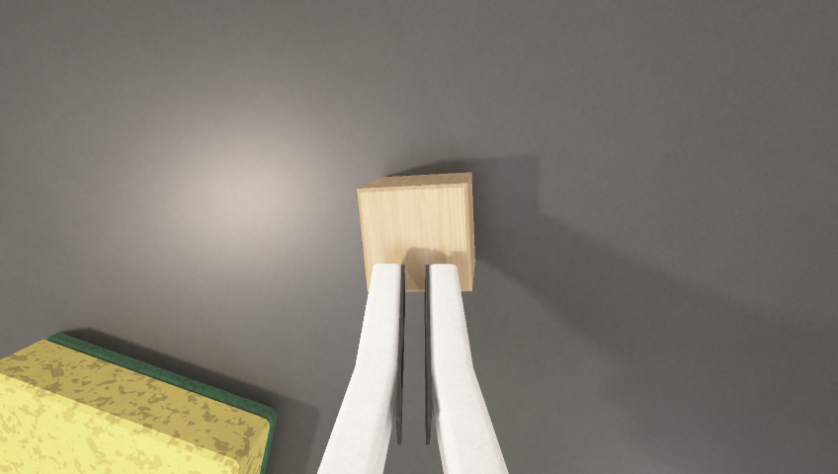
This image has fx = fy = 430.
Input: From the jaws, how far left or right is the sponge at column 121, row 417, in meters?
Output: 0.113 m left, approximately.
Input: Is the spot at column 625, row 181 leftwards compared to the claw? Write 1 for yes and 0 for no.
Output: 0
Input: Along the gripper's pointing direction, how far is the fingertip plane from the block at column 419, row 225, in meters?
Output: Roughly 0.013 m.
